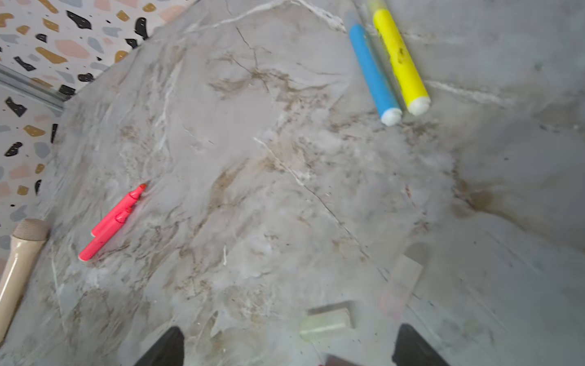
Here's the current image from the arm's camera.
<question>Pixel (27,90) — depth in millimeters?</question>
<answer>677</answer>
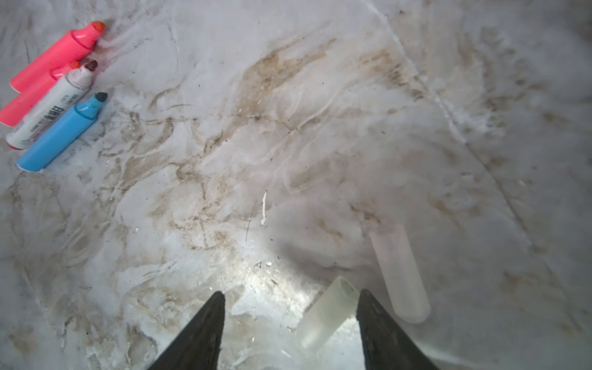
<question>Pixel (181,261) — depth in millimeters?</question>
<answer>146</answer>
